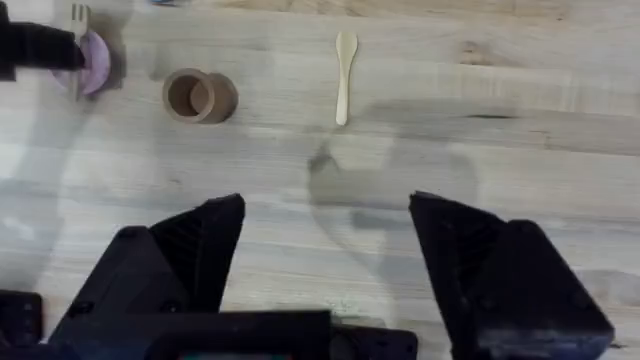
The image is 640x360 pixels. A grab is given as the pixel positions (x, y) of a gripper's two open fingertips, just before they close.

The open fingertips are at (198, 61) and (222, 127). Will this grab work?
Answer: Yes

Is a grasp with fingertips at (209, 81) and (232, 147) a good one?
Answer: No

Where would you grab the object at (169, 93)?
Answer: [[195, 132], [207, 63]]

